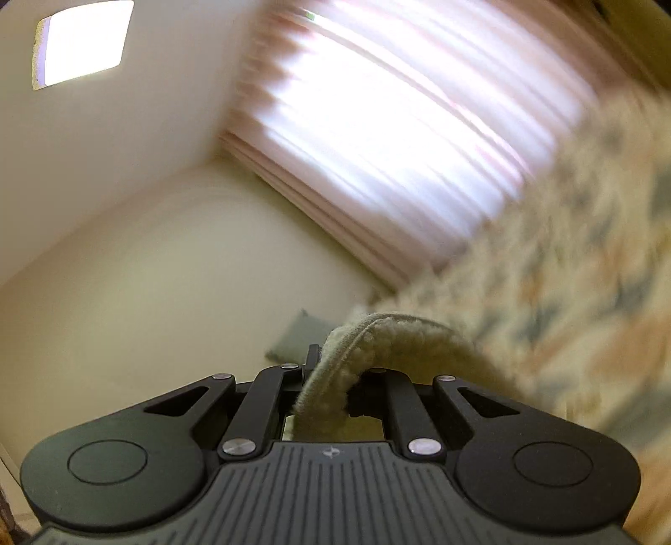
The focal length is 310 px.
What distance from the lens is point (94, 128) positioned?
4.182ft

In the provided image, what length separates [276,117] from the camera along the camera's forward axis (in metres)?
2.25

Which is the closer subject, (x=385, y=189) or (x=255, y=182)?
(x=385, y=189)

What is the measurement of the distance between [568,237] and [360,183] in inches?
68.91

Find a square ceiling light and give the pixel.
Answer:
(82, 42)

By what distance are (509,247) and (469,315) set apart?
1.103 ft

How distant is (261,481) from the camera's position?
0.05m

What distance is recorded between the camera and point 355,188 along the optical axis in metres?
2.32

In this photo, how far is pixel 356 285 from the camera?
2536mm

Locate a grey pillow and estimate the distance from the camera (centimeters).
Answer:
(297, 340), 186.8 centimeters

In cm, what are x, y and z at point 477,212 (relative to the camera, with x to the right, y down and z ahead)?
(98.3, -49.8, 196.4)

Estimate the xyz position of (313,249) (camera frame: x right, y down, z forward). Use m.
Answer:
(-0.176, -0.288, 2.545)

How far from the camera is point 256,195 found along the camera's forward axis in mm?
2613

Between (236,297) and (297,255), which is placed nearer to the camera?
(236,297)

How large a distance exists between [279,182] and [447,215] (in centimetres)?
140.5

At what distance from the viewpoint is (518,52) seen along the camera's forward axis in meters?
1.21

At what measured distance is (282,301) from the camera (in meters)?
2.15

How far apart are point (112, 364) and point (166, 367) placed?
0.34 m

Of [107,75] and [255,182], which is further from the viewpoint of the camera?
[255,182]

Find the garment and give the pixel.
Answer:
(377, 335)
